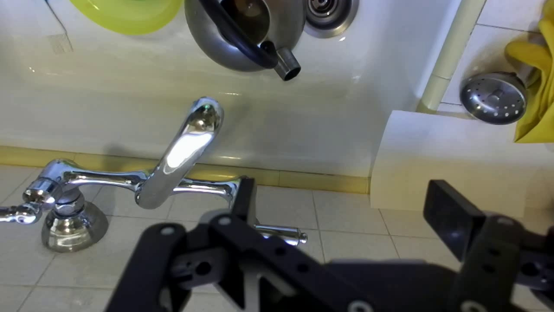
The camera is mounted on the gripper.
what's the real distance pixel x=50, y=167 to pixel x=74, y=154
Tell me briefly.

About 7.2 inches, straight-line.

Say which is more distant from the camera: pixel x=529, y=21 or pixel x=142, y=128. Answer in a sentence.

That would be pixel x=142, y=128.

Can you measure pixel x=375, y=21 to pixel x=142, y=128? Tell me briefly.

Around 17.5 inches.

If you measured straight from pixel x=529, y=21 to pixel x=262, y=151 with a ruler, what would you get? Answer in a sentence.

They're about 15.8 inches apart.

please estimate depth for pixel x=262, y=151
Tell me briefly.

Around 21.0 inches.

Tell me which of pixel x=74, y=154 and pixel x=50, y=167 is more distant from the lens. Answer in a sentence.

Pixel x=74, y=154 is further.

